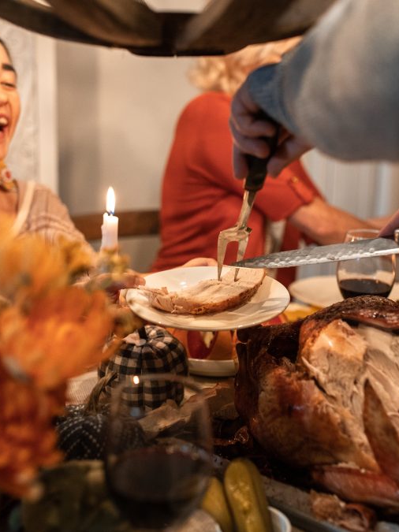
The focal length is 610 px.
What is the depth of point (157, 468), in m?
0.616
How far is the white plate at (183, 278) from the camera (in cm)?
101.8
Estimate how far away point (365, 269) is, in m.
1.468
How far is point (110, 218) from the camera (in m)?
0.958
